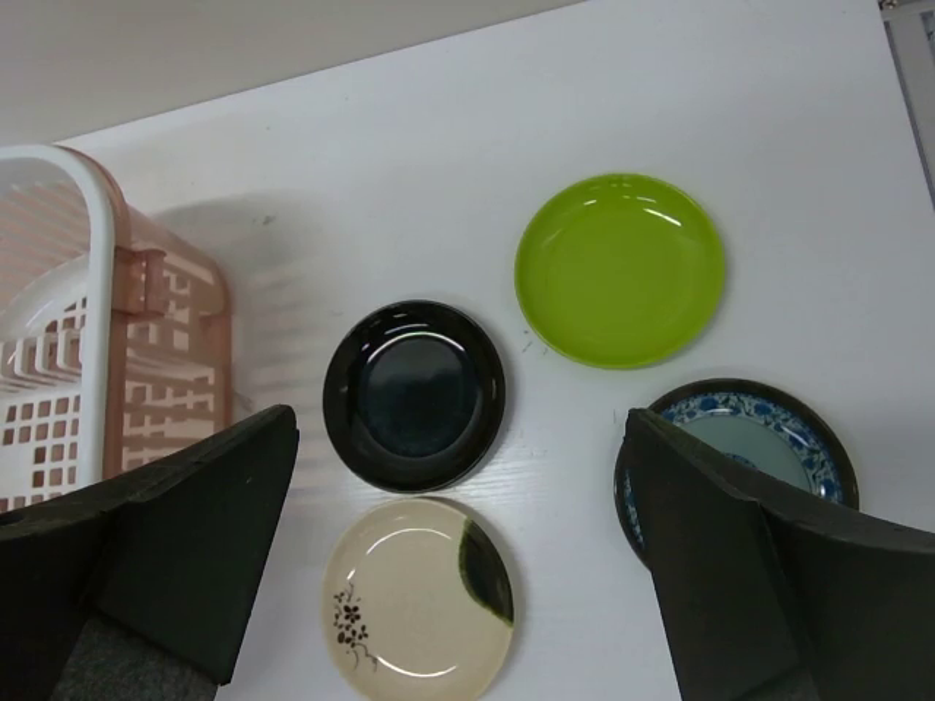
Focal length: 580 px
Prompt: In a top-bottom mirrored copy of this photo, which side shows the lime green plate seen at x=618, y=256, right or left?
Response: right

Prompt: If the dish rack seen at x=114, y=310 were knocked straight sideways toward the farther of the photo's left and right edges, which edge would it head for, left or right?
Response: right

